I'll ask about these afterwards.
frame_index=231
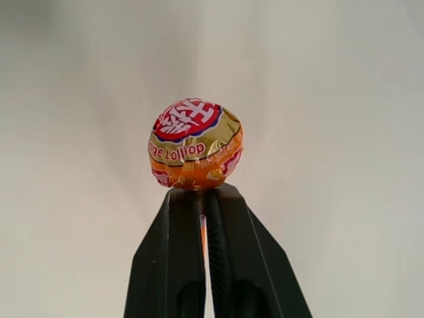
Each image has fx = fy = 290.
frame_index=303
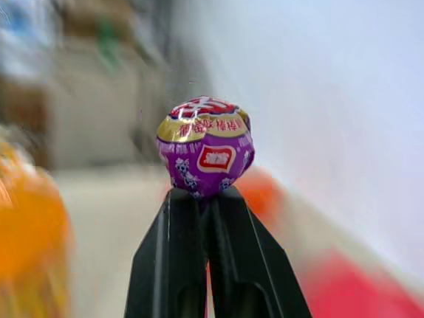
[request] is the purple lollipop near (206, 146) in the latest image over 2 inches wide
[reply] no
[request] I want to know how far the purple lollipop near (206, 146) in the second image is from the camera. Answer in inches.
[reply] 3.0 inches
